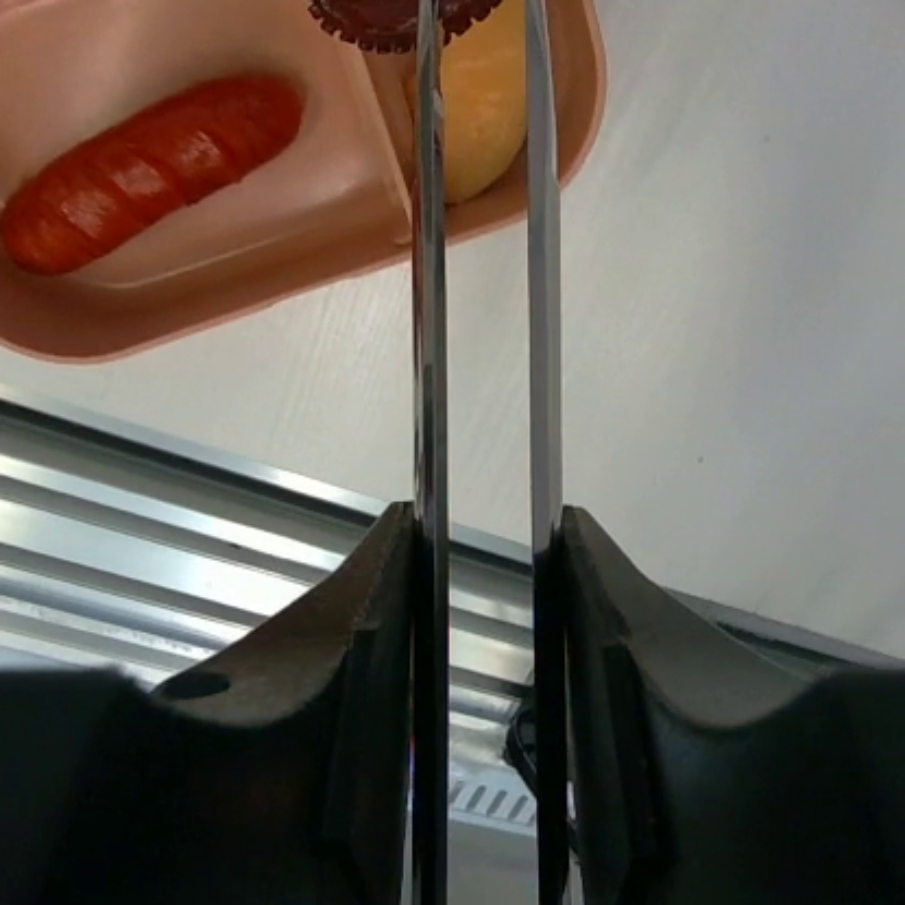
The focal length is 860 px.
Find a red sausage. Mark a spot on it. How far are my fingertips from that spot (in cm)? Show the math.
Where the fingertips would meet: pixel (489, 526), depth ≈ 14.9 cm
Red sausage: pixel (197, 142), depth ≈ 22.4 cm
Forward = object depth - fingertip depth = 22.4 - 14.9 = 7.5 cm
Right of the fingertips ≈ -7.8 cm
Down from the fingertips ≈ -9.1 cm
Total distance = √(forward² + right² + down²) = √(7.5² + (-7.8)² + (-9.1)²) = 14.1 cm
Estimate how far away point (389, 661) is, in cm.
9.3
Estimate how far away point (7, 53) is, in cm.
23.5
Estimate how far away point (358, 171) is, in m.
0.259
